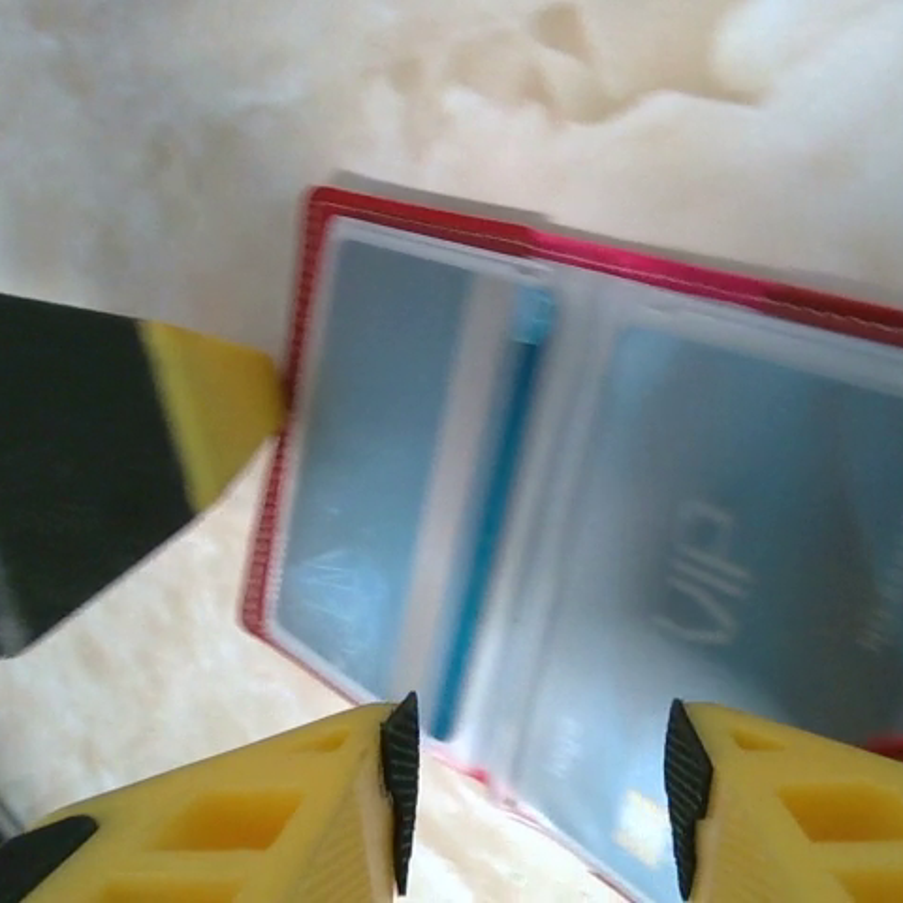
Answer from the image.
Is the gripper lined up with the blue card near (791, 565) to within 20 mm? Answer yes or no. No
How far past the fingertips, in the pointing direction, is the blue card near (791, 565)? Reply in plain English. The remaining forward travel before the fingers are even with the blue card near (791, 565) is 1.7 cm.
